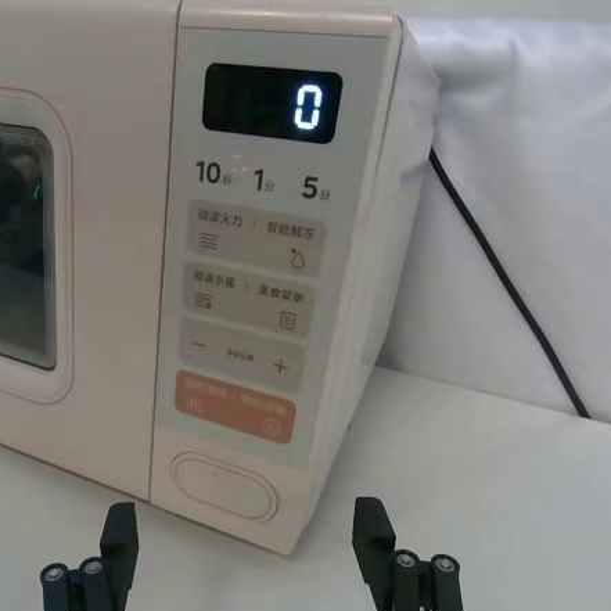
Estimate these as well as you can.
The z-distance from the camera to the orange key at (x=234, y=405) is 25.0 centimetres.
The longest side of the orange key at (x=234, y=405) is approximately 5.8 centimetres.
